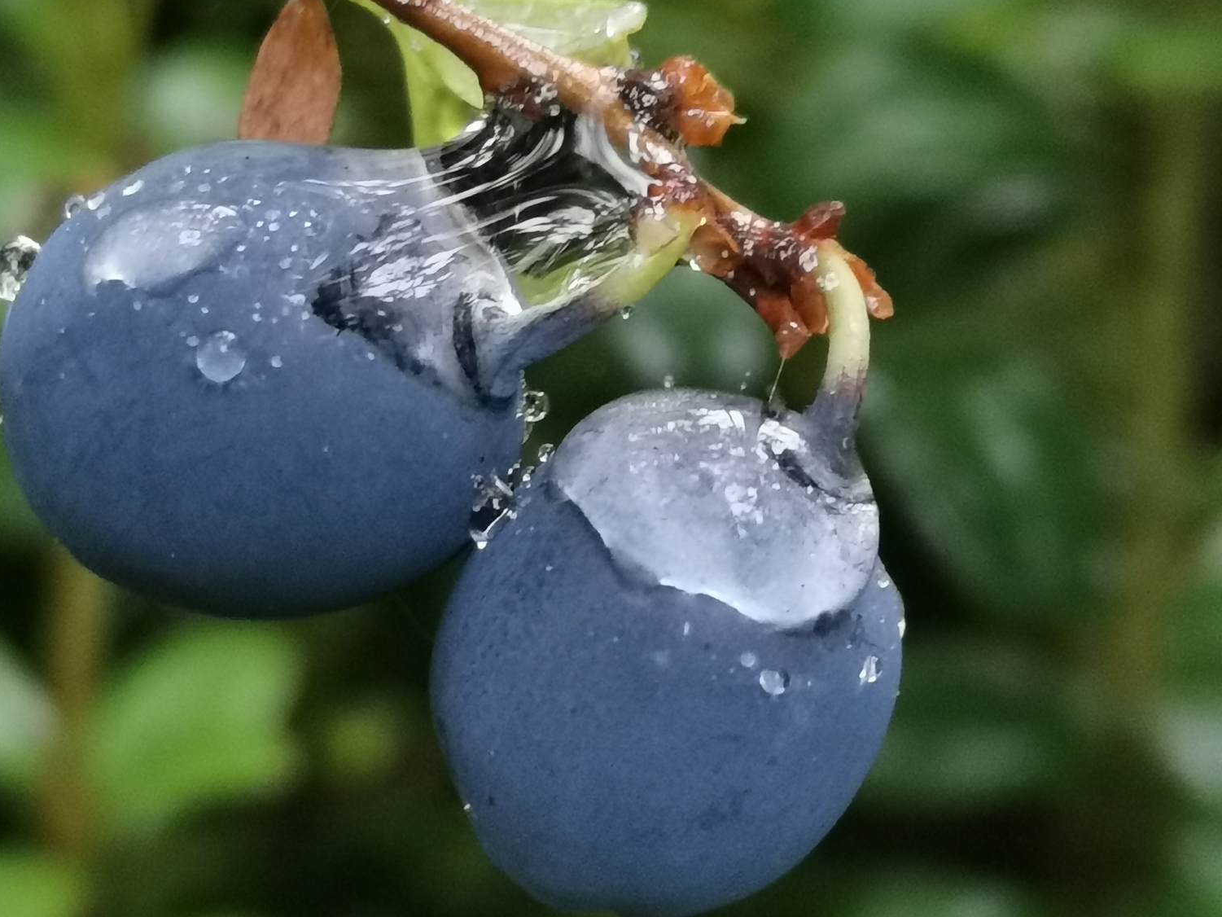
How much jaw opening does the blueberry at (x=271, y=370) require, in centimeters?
~0.9 cm

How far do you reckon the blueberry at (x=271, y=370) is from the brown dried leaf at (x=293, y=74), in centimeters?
~0.8 cm

